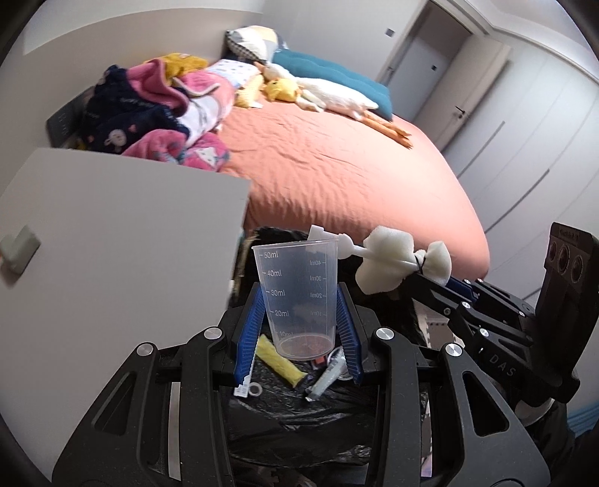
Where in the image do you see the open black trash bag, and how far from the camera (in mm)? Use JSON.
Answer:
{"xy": [300, 408], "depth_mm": 399}

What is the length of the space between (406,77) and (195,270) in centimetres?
431.8

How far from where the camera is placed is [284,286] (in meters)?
0.095

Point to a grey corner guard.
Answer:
[21,249]

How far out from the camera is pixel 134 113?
327mm

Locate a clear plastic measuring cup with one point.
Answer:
(298, 296)

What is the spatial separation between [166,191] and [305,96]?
1260 millimetres

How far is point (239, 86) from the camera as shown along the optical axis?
95.5 centimetres

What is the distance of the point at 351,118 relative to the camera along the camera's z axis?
132.4cm

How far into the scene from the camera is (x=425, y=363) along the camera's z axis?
0.204ft

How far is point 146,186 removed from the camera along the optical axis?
25.0cm

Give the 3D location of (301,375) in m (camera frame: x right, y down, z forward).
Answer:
(0.001, 0.298, 0.436)

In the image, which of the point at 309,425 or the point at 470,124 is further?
the point at 470,124

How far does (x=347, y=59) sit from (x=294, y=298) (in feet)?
9.482

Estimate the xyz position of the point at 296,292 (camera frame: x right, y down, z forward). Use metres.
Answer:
(-0.002, 0.023, 0.095)

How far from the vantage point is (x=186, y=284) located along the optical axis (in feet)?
0.682

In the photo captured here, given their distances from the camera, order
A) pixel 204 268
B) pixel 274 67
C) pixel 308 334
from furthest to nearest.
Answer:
pixel 274 67, pixel 204 268, pixel 308 334

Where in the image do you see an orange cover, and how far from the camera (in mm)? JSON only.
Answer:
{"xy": [337, 169], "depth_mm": 933}

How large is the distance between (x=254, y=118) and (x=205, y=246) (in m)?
0.917

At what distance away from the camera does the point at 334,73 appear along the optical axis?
4.587ft

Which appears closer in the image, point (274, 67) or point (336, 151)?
point (336, 151)

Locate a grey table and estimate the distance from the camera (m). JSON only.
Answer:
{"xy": [112, 232], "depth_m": 0.201}
